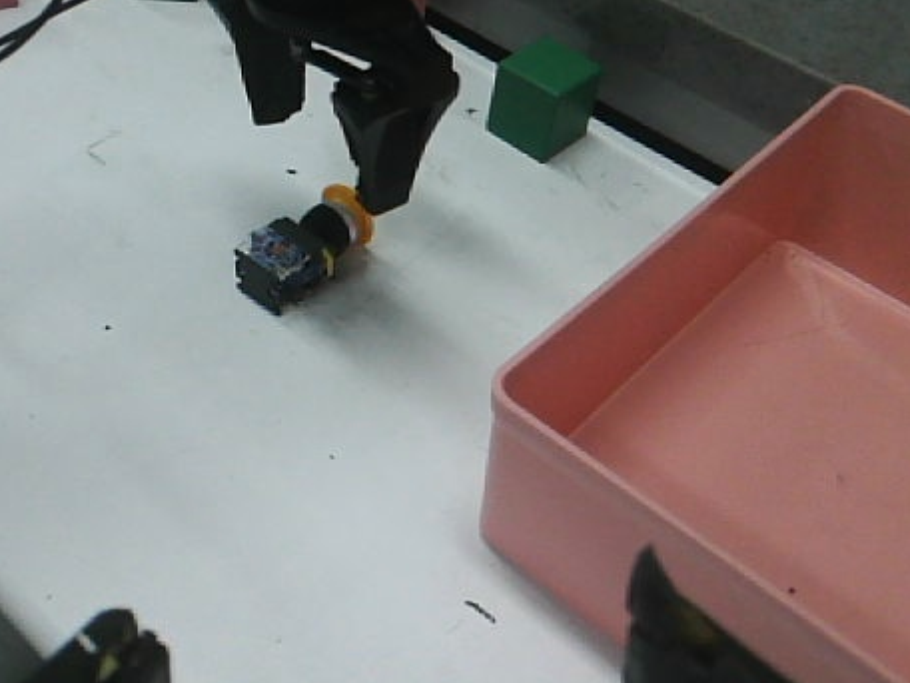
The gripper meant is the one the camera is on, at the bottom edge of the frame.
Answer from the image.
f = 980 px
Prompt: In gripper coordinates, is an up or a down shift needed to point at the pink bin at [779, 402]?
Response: You'd move down.

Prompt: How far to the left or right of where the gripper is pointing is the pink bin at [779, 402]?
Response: About 20.3 cm to the right.

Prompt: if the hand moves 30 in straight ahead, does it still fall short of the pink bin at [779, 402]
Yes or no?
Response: no

